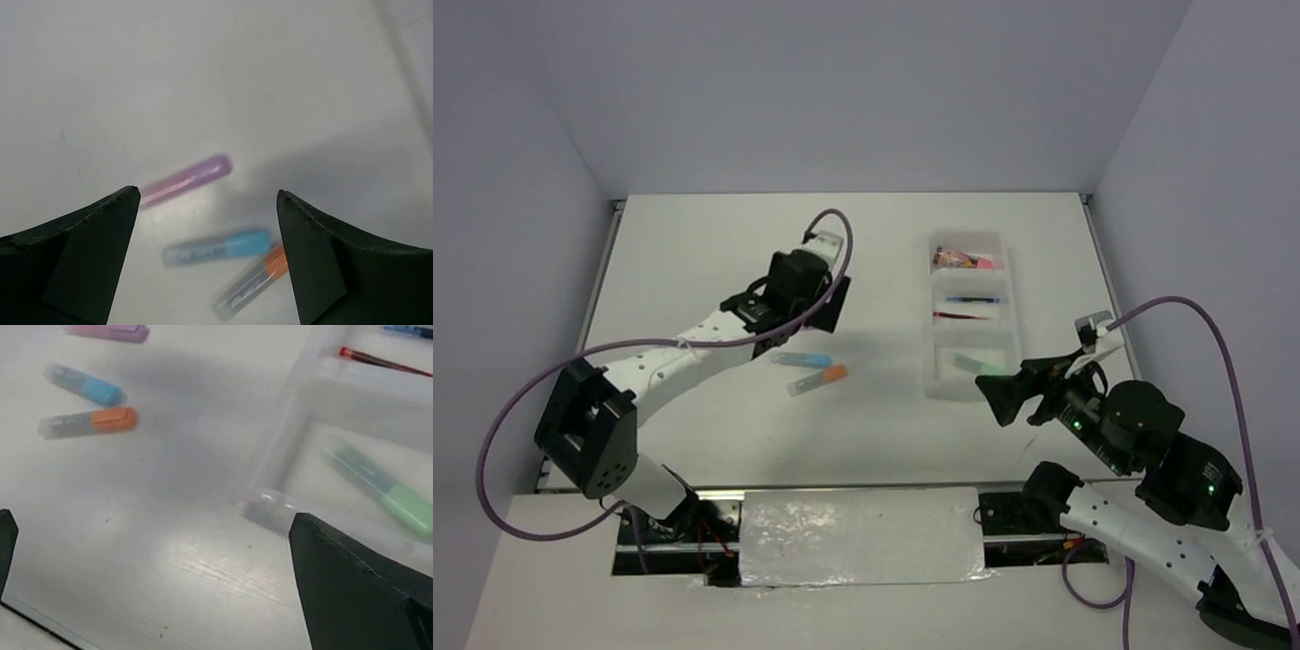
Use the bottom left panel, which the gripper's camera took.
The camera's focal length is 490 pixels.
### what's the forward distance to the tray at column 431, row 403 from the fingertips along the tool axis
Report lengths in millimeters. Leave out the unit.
173

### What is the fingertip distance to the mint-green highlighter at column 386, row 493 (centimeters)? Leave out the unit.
30.8

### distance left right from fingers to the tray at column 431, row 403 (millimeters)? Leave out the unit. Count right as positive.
192

